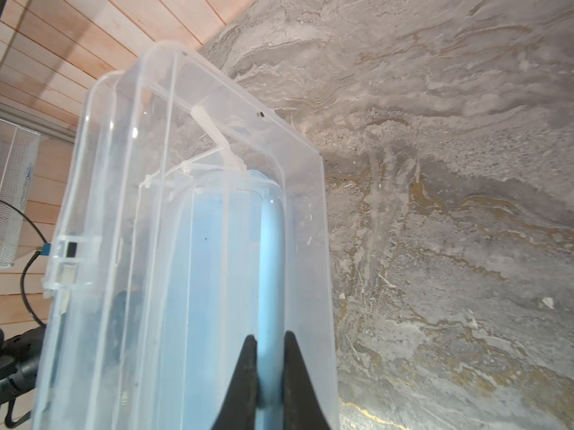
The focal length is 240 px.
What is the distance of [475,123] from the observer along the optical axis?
0.736 feet

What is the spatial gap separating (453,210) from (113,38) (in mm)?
659

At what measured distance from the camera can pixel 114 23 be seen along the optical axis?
1.438ft

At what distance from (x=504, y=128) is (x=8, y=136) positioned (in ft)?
3.072

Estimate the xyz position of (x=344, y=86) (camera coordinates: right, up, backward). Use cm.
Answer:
(6.7, 14.4, -29.3)

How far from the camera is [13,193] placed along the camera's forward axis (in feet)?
1.732

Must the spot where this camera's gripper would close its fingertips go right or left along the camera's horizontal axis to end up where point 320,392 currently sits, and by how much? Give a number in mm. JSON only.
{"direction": "right", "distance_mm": 42}

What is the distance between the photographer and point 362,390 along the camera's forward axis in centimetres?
23.1

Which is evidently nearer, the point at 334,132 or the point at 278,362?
the point at 278,362

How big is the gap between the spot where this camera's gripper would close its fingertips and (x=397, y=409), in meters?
0.192

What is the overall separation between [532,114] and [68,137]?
41.02 inches

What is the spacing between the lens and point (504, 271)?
20.0cm

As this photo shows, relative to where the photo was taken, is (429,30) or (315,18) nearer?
(429,30)

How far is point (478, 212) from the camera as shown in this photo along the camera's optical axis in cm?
21.3

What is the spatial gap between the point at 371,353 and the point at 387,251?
90mm

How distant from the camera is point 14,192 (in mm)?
528

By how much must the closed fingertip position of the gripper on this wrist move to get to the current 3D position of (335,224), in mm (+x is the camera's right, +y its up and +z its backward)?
(62, 40, -176)

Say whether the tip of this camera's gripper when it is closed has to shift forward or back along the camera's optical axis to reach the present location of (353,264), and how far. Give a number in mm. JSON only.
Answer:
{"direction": "forward", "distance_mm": 160}

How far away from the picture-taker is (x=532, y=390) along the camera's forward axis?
0.603ft

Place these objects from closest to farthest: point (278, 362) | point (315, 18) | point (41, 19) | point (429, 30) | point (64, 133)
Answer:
point (278, 362) → point (429, 30) → point (315, 18) → point (41, 19) → point (64, 133)

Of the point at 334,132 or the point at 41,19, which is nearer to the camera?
the point at 334,132

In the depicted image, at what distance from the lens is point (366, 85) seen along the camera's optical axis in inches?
10.99

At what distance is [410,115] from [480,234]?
0.120 m

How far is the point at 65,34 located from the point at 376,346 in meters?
0.747

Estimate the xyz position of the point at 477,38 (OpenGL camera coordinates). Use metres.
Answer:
(0.171, 0.150, -0.235)

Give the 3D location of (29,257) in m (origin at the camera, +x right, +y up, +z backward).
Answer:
(-0.725, -0.114, -0.603)

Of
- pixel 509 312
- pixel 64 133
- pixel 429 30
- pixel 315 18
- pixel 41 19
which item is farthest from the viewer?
pixel 64 133
